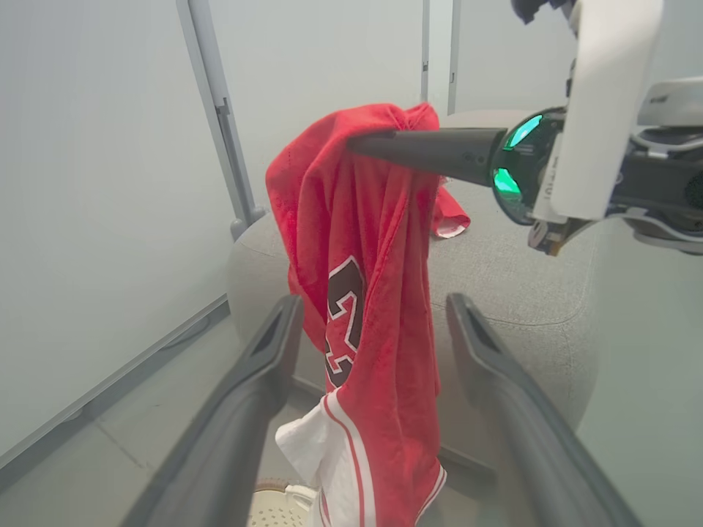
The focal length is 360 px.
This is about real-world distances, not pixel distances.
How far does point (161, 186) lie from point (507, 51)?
4.118ft

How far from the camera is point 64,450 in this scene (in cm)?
67.9

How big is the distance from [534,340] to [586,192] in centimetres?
28.5

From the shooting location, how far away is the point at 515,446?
0.191ft

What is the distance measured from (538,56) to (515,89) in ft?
0.423

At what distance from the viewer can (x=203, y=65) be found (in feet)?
2.504

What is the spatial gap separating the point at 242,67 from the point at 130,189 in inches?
14.52

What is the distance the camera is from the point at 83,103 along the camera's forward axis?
23.71 inches

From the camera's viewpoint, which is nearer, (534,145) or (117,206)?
(534,145)

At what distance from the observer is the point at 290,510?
435 millimetres

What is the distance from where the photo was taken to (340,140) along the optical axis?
0.192 metres

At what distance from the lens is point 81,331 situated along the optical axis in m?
0.671

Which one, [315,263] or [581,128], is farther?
[315,263]

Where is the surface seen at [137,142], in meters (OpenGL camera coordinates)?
(-0.390, 0.222, -0.687)

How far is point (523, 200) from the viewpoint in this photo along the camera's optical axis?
14.7 centimetres

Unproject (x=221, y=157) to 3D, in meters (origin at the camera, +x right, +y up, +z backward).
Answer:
(-0.293, 0.240, -0.847)

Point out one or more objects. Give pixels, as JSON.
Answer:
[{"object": "jersey", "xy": [359, 307]}]

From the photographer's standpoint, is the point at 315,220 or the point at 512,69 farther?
the point at 512,69
